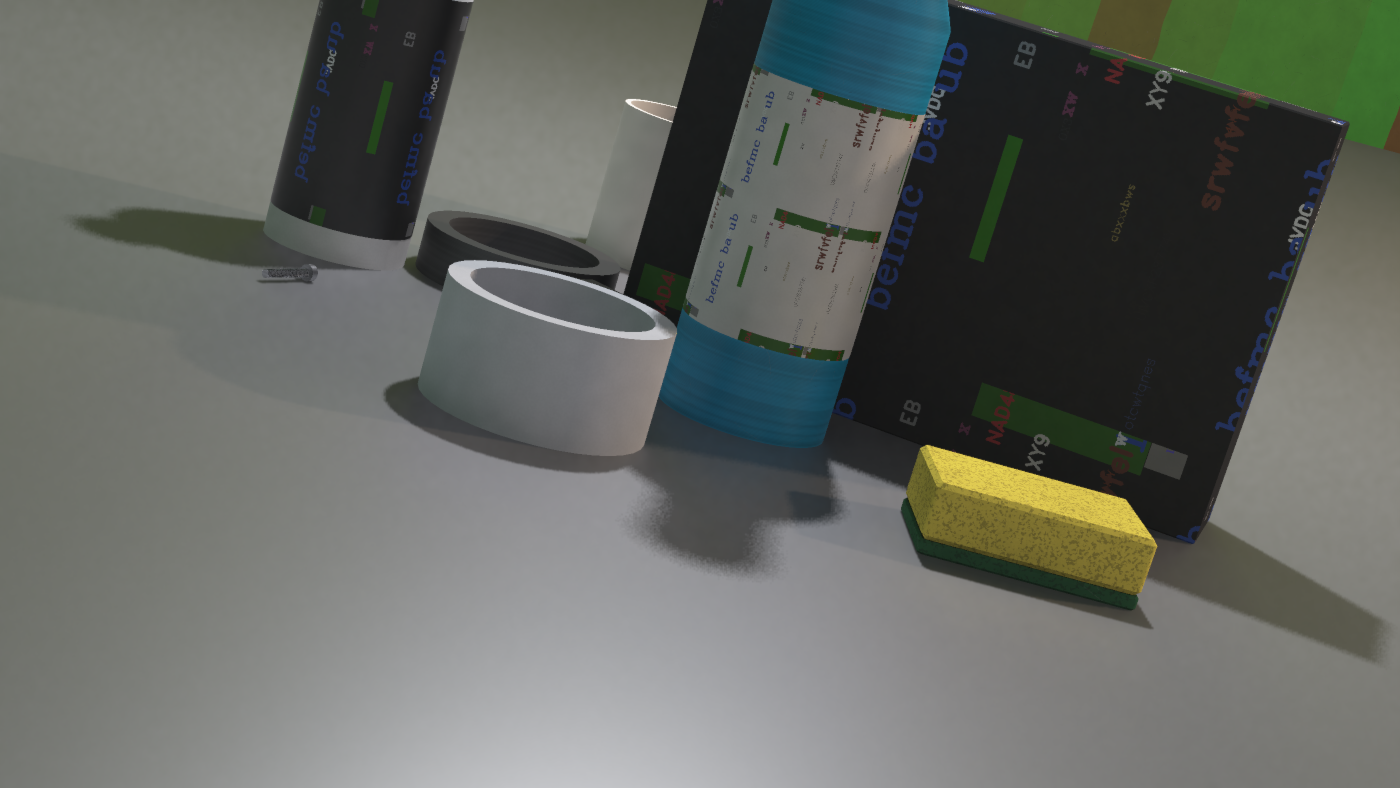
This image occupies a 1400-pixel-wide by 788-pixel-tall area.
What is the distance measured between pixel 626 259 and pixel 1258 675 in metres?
0.506

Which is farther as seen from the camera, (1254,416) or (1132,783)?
(1254,416)

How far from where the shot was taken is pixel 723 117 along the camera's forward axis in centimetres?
107.3

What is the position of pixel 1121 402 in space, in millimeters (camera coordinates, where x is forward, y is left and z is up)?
(1032, -188, -4)

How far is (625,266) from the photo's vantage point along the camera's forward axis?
4.155 ft

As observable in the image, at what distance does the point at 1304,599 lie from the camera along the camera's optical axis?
99.3cm

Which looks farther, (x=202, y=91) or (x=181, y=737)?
(x=202, y=91)

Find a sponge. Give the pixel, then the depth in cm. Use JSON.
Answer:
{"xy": [1027, 527], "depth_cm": 88.8}

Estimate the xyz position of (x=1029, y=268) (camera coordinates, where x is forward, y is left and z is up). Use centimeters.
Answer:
(103.7, -14.8, 5.6)

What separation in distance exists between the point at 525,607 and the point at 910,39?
349 millimetres

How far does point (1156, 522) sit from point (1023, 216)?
5.87 inches

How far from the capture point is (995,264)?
1.041 meters

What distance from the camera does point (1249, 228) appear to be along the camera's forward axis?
3.292 ft

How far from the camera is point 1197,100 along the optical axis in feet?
3.291

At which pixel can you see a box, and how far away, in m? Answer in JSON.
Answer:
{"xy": [1047, 254], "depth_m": 1.033}

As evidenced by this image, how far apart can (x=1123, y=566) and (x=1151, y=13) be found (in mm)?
3837

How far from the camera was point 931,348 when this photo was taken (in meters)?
1.056

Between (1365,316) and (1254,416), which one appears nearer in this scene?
(1254,416)

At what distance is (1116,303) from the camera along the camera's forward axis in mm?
1026
